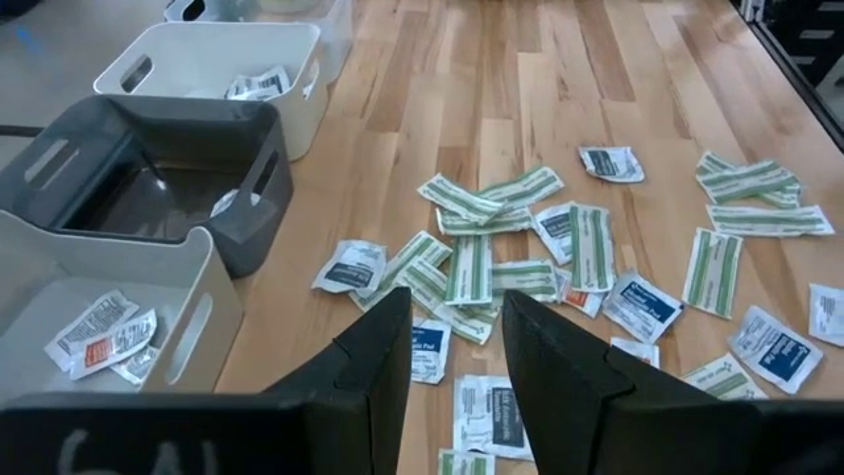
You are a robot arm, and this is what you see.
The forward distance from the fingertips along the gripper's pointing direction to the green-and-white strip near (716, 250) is 23.4 cm.
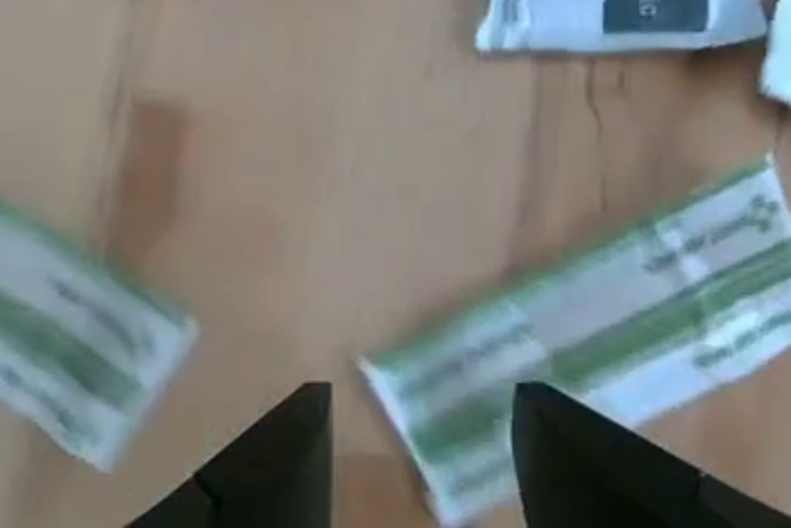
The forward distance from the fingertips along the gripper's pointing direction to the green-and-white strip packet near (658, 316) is 2.9 cm.
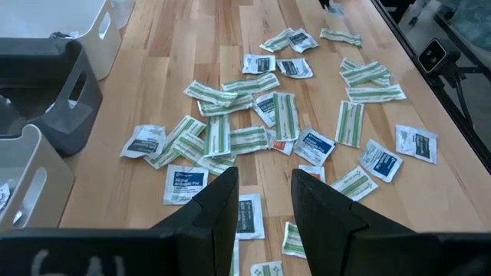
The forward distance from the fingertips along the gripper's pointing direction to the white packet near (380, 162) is 20.6 cm.
